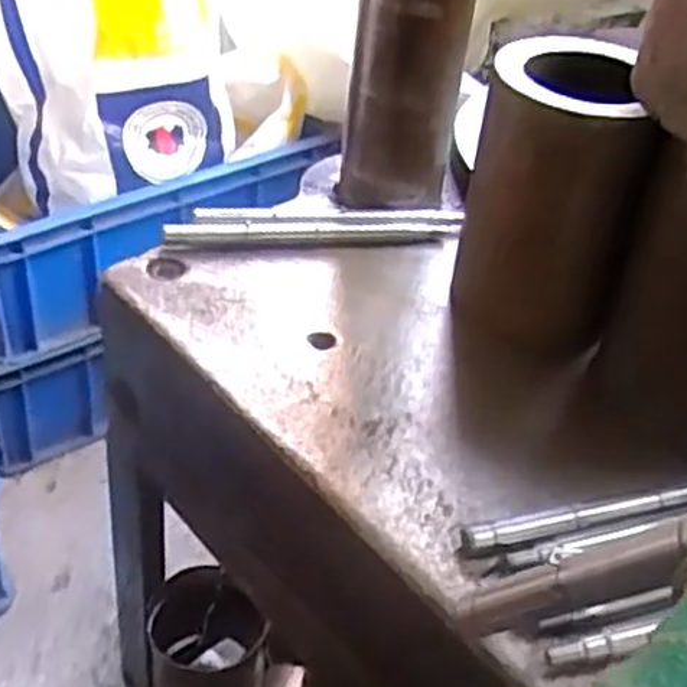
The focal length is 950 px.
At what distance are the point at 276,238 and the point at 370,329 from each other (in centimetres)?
8.8

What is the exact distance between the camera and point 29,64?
35.12 inches

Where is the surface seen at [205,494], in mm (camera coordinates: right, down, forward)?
(-73, 79, 504)

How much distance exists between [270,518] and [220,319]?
0.348 feet

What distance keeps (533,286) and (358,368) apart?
0.10 meters

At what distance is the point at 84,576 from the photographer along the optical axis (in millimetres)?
877

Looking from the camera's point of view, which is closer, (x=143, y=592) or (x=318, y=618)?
(x=318, y=618)

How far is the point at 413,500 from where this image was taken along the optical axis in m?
0.41

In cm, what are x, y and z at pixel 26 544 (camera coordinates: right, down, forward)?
(-30.1, 19.0, 89.9)

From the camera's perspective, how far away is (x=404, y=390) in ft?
1.50

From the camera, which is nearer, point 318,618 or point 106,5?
point 318,618

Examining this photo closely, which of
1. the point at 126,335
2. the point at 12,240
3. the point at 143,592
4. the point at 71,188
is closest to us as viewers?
the point at 126,335

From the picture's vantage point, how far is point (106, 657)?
826 mm

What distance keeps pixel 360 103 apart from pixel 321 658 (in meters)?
0.30

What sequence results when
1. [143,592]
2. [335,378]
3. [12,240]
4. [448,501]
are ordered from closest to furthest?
[448,501], [335,378], [143,592], [12,240]

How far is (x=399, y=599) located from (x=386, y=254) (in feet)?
0.74

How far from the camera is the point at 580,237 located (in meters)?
0.45

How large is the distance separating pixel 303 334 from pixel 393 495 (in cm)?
11.1

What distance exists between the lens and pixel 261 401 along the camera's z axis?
1.455 ft

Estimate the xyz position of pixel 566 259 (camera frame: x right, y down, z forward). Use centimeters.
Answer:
(10.7, -4.1, 45.8)

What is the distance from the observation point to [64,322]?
894 mm

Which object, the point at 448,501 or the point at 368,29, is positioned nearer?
the point at 448,501

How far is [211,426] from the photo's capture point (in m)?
0.47
